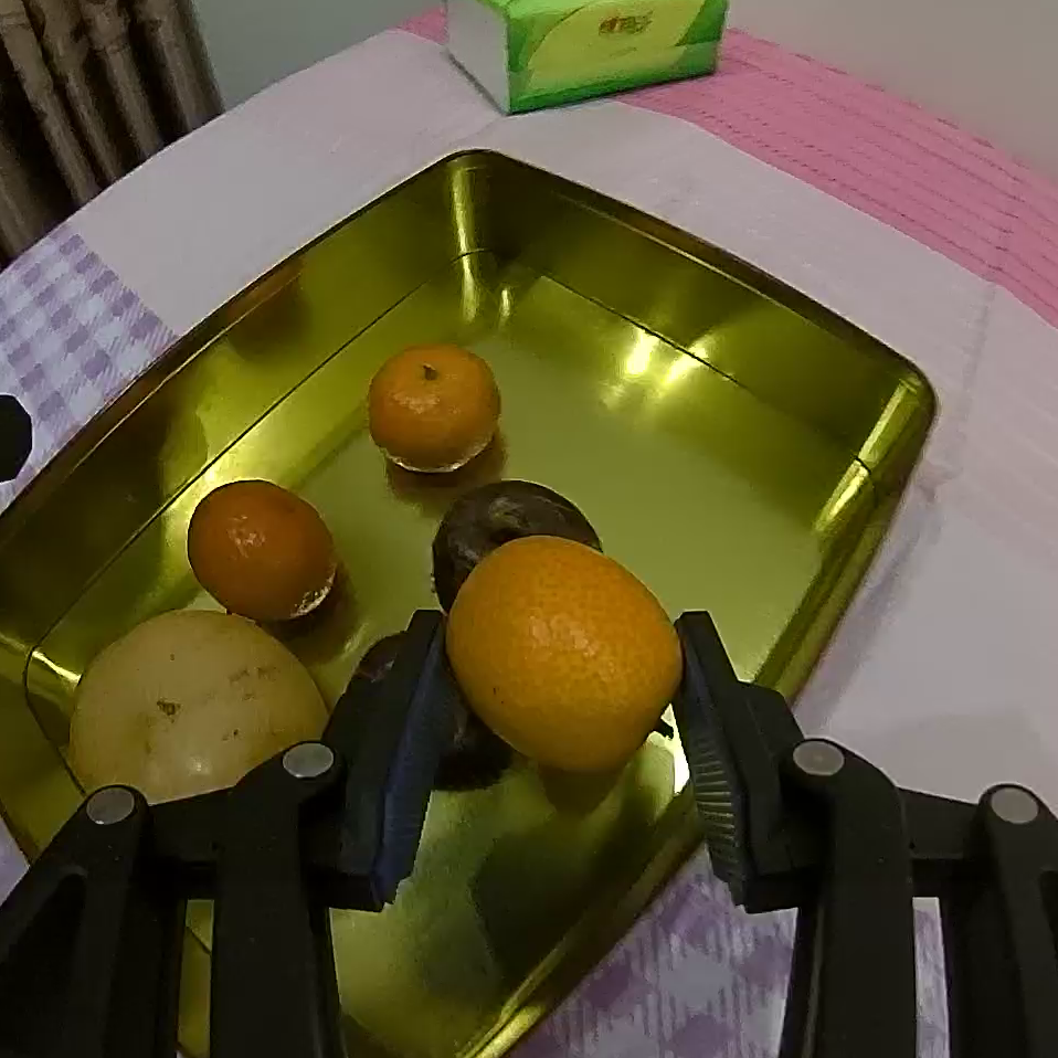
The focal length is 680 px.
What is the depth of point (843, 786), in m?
0.069
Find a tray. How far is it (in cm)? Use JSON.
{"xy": [738, 442], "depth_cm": 20.4}
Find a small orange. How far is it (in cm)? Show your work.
Position in the image: (431, 398)
Endpoints: (368, 408), (499, 408)
Size in the image = 499 - 368 = 131 px
Actual size ≈ 3.6 cm
Distance = focal length · actual size / size in the image = 680 · 3.6 / 131 = 18.7 cm
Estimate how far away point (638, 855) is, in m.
0.140
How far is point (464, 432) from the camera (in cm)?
18.0
